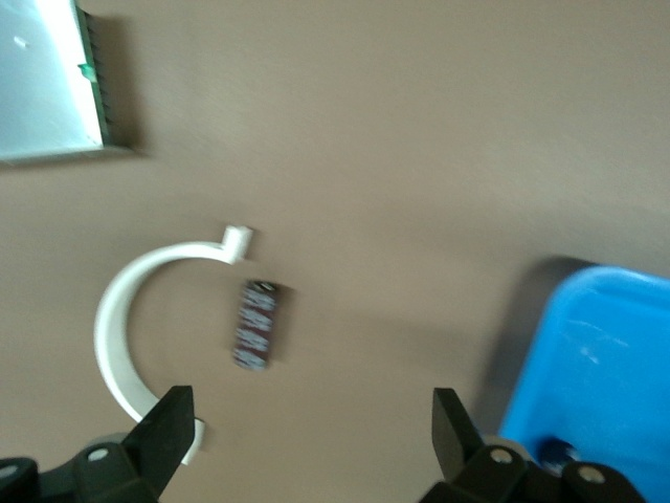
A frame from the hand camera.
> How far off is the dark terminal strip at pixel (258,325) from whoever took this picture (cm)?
around 29.4 cm
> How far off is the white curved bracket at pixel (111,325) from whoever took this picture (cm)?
around 31.4 cm
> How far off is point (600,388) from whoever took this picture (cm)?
around 31.0 cm
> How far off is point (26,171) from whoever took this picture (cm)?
around 30.8 cm
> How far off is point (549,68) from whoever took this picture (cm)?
around 27.3 cm
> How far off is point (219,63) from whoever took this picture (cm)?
around 28.4 cm
